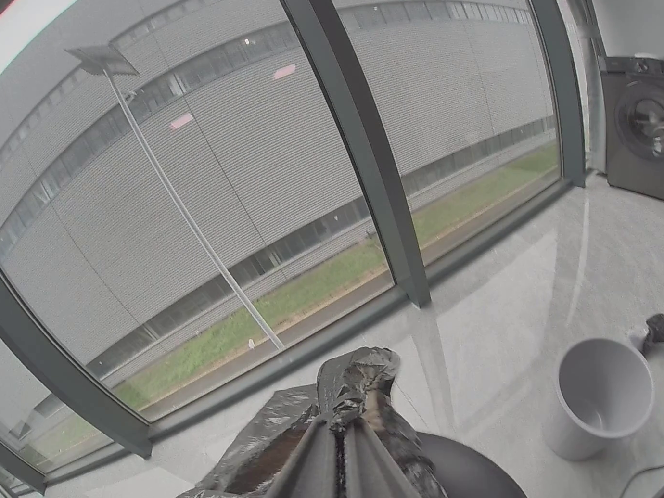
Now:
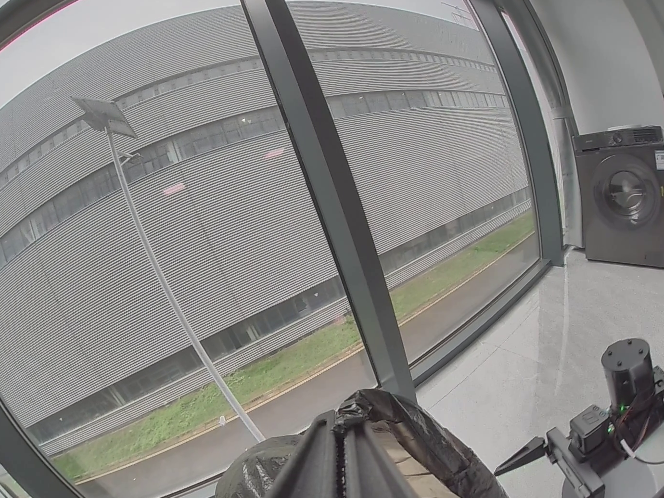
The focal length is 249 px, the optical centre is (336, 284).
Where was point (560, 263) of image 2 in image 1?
[582, 185]
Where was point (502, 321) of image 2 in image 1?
[517, 232]
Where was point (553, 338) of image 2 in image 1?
[565, 252]
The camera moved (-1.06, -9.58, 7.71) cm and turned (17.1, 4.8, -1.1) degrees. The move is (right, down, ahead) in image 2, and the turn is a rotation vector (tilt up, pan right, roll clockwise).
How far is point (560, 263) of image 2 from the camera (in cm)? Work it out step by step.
Match in image 1: (582, 185)
Lens distortion: too large to triangulate
Depth by eye ≈ 129.9 cm
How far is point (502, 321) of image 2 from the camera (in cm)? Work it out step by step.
Match in image 1: (517, 232)
Lens distortion: too large to triangulate
Depth by eye ≈ 116.0 cm
